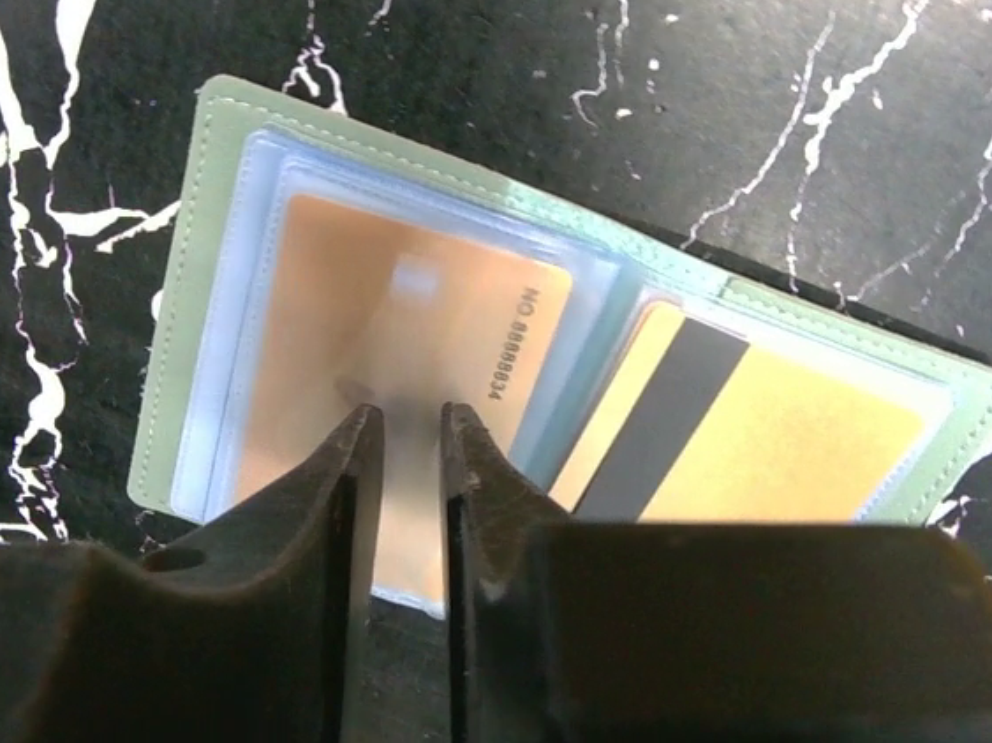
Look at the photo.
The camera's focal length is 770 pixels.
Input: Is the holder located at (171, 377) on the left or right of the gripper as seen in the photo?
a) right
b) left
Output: b
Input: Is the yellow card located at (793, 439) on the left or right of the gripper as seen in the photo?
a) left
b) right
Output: b
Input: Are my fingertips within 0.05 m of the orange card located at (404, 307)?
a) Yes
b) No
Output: a
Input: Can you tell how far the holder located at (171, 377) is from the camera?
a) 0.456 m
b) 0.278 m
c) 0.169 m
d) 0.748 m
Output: c
